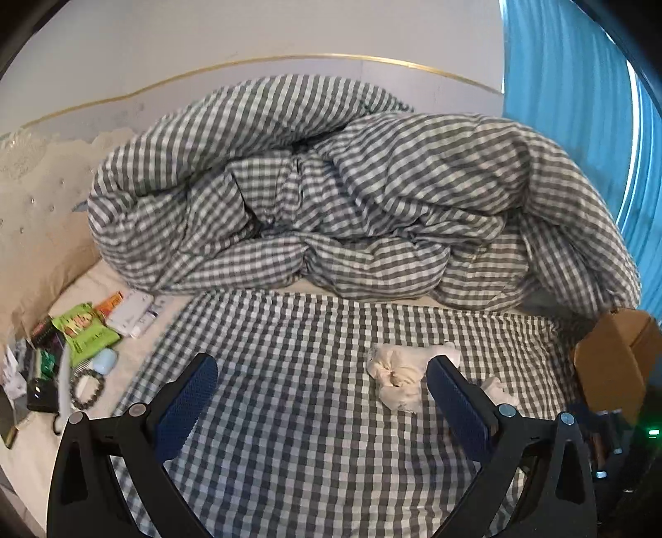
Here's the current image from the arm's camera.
What's the depth to the checked duvet at (352,199) (cm)? Answer: 37.8 centimeters
Calculate the distance from point (222,258) to the cream crumpled cloth at (399,379). Answer in cm. Answer: 34.2 centimeters
Between point (240,246) and the checked duvet at (352,199), how far is it (cm)? Answer: 20.9 centimeters
please estimate depth for the cream crumpled cloth at (399,379)
Answer in cm. Answer: 28.2 centimeters
From this vantage point, how far off is point (331,261) (cm)? Answer: 40.8 centimeters
